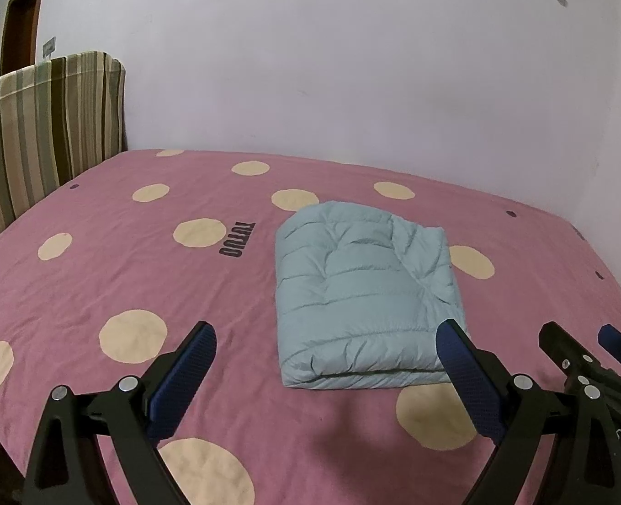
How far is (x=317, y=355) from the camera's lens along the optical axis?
0.883 feet

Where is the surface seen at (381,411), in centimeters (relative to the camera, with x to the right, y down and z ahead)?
(7.7, 17.7, 27.4)

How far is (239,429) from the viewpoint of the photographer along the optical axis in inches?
9.67

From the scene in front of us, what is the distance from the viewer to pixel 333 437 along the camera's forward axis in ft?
0.812

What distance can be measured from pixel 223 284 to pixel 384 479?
1.135ft

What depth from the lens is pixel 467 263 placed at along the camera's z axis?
0.507 meters

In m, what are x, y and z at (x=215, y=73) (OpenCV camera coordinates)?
(-0.322, -0.590, 0.769)

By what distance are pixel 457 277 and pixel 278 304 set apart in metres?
0.336

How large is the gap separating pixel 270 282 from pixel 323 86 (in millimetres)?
633

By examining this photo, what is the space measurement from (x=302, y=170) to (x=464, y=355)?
0.776m

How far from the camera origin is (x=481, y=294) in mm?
436

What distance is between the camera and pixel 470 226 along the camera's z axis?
24.88 inches

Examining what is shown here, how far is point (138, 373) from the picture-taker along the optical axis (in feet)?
0.902

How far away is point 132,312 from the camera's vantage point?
351 millimetres

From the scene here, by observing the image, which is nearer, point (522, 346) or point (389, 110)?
point (522, 346)

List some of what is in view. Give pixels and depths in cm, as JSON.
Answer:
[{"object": "pale blue-green quilted puffer jacket", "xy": [363, 290], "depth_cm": 32.6}, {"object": "pink bedsheet", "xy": [98, 281], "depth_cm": 38.8}]

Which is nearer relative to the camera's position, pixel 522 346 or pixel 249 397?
pixel 249 397

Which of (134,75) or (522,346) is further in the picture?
(134,75)
